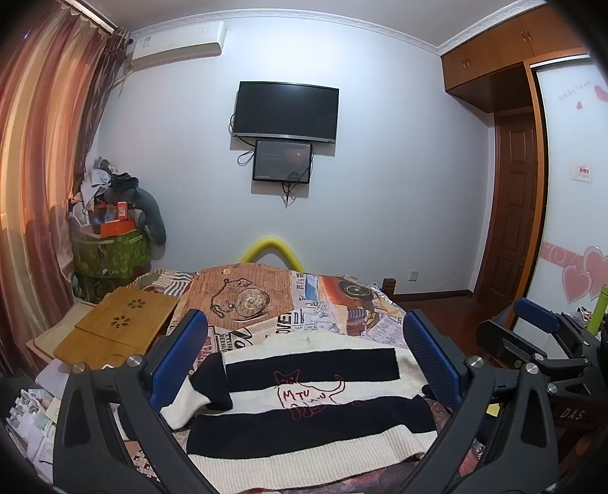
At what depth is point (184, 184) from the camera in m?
1.554

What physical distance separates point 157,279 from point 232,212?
31.32 inches

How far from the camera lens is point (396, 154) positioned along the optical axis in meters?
1.682

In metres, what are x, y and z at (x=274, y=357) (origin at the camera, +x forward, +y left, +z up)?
(0.495, 0.071, -0.259)

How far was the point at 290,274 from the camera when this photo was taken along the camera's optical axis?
1.025 m

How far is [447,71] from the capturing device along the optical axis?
4.707ft

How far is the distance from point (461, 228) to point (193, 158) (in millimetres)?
2457

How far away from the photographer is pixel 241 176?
160.1cm

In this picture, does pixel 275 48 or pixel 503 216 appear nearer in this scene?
pixel 275 48

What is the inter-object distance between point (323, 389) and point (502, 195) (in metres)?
2.444

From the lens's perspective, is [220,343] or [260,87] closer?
[220,343]

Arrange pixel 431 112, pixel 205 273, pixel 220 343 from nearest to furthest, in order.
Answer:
1. pixel 220 343
2. pixel 205 273
3. pixel 431 112

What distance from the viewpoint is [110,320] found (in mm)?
581

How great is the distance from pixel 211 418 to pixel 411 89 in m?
2.336

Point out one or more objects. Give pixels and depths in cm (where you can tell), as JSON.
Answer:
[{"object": "small knitted sweater", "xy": [312, 422], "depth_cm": 27.0}, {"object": "printed patchwork cover", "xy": [327, 300]}, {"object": "yellow foam tube", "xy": [270, 242], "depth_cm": 171.3}, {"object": "bamboo lap tray", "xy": [118, 331], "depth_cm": 54.8}]

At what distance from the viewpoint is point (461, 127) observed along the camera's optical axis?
1675 mm

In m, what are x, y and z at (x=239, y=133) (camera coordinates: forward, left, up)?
(1.457, 0.457, 0.785)

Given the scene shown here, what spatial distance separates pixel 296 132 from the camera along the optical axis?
1.502m
